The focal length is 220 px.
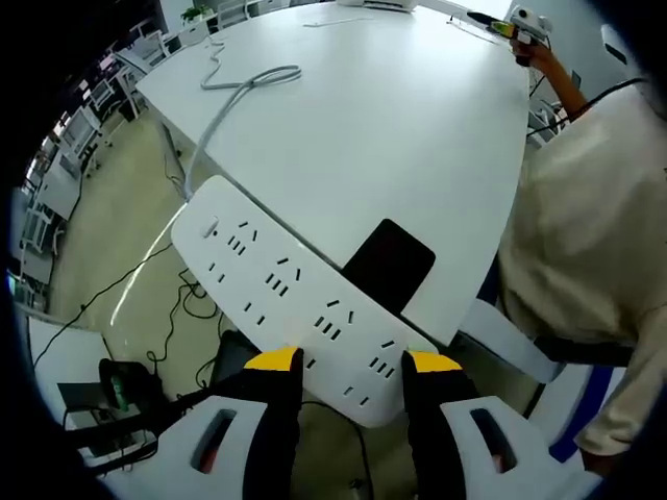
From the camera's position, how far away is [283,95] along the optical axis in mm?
210

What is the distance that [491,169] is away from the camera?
0.622 feet

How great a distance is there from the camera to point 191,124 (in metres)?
0.19

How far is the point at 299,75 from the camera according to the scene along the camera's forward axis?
0.751 feet

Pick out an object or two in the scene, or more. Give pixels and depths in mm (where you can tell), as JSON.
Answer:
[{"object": "long white plastic power strip", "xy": [292, 297], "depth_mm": 128}, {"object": "flat black rectangular bracket", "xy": [388, 266], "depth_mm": 150}, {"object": "grey cable", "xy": [235, 94]}, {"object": "big white counter", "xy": [396, 115], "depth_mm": 204}]

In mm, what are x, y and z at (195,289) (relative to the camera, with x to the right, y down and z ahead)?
(-717, 183, 831)

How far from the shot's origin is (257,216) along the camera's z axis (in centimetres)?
14.2

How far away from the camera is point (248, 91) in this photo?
21.5cm

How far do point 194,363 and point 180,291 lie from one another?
353mm

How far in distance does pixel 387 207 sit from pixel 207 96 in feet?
1.04

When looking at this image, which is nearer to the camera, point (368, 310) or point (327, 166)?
point (368, 310)

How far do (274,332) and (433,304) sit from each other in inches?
4.26

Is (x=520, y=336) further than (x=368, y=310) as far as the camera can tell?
Yes

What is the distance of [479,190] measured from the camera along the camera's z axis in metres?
0.18

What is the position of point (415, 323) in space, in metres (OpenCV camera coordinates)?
(0.046, 0.050, 0.139)

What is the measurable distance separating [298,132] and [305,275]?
0.14 meters

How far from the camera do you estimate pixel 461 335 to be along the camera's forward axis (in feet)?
0.77

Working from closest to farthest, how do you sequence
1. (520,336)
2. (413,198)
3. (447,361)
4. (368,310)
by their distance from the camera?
(447,361) → (368,310) → (413,198) → (520,336)
